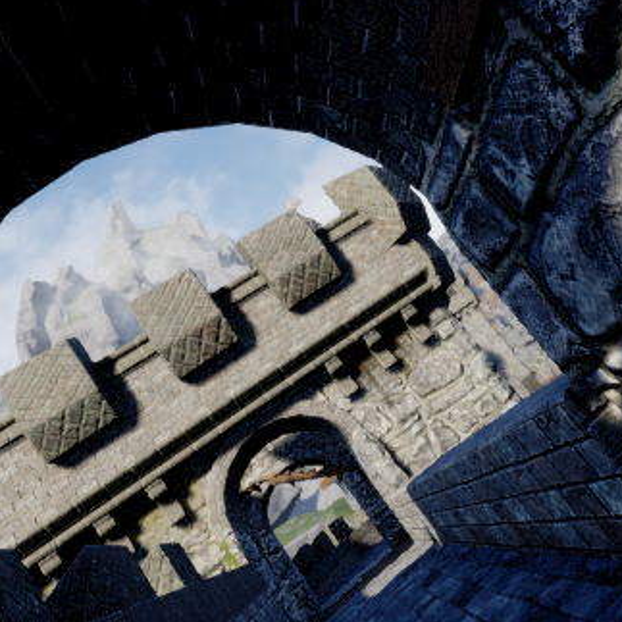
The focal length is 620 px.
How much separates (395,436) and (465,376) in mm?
2001

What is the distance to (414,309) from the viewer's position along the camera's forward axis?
1341 cm

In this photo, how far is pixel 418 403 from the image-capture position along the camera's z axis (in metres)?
13.1

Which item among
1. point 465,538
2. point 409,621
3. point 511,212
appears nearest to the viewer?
point 511,212

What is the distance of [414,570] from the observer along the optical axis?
364 inches

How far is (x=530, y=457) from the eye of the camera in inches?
154

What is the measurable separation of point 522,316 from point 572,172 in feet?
3.97

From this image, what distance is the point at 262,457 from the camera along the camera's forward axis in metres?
20.7

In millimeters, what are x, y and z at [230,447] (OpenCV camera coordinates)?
(-1469, 2669, 12852)

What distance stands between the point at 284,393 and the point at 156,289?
3.25 meters

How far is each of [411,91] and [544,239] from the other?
3.20 ft

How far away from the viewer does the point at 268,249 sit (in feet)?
43.6

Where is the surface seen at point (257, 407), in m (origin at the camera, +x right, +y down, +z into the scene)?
(-0.95, 1.88, 12.77)

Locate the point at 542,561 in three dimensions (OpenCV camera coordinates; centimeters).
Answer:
(186, 200, 476)

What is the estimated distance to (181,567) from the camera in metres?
10.2

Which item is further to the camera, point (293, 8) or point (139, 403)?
point (139, 403)

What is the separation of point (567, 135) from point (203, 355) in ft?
36.4

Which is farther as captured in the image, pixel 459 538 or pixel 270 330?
pixel 270 330

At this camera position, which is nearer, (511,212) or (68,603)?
(511,212)

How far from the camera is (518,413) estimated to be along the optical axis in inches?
170

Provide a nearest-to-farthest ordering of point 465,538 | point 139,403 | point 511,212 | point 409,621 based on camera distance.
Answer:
point 511,212
point 409,621
point 465,538
point 139,403

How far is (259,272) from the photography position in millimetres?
13669

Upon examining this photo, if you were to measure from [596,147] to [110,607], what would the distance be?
21.8ft
